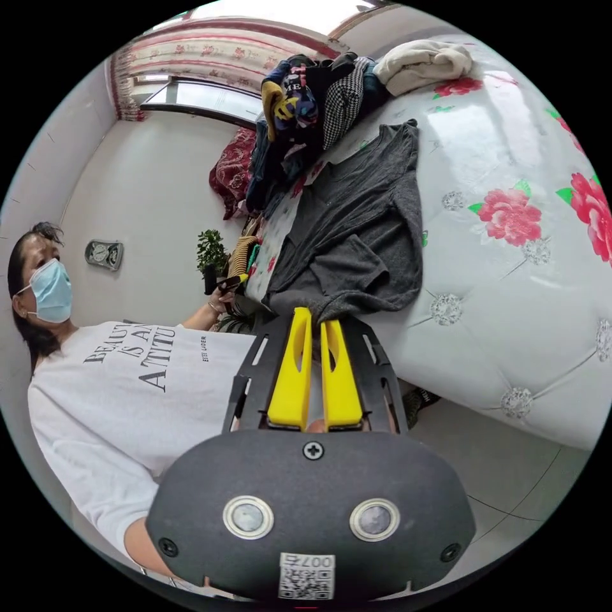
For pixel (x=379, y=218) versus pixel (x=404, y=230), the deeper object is pixel (x=379, y=218).
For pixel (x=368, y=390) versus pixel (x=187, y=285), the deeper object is pixel (x=187, y=285).
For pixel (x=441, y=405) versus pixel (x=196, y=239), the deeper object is pixel (x=196, y=239).
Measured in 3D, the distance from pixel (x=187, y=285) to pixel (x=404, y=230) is 79 inches.
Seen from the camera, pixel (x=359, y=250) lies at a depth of 12 inches.
